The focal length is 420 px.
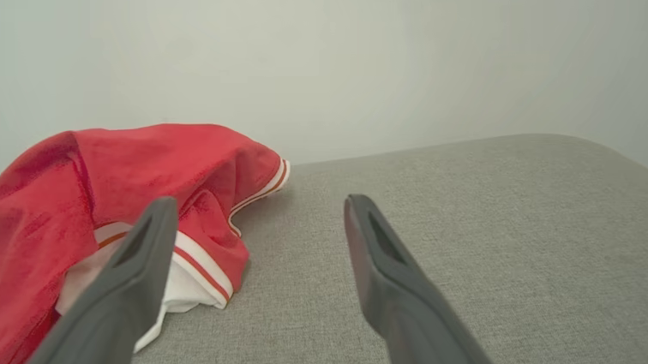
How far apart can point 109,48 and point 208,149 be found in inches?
14.69

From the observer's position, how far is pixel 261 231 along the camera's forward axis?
0.34m

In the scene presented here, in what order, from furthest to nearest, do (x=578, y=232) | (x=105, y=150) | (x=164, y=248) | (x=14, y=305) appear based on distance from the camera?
(x=578, y=232)
(x=105, y=150)
(x=14, y=305)
(x=164, y=248)

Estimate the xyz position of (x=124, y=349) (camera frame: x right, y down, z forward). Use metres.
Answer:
(-0.036, 0.031, 0.072)

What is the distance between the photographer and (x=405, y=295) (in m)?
0.08

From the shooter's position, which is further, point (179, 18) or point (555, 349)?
point (179, 18)

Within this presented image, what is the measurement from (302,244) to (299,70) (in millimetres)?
341

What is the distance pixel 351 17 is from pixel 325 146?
0.597 ft

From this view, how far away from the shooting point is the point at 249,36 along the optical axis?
0.57m

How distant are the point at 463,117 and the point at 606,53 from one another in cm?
21.0

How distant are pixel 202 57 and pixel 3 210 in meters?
0.39

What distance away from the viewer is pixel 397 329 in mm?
77

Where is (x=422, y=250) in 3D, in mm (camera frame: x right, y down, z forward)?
(69, 49, 305)

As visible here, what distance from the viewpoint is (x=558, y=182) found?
15.36 inches

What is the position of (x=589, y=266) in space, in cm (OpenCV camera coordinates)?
(16.9, 5.5, 28.3)

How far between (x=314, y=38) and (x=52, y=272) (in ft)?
1.52

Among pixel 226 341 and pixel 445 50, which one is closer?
pixel 226 341

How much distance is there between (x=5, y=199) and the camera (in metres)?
0.23

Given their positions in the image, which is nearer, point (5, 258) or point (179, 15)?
point (5, 258)

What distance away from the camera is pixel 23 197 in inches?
8.90

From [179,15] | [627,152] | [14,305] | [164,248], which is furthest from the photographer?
[627,152]

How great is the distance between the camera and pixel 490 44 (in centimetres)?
61.1

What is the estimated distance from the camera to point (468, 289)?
27.0 centimetres
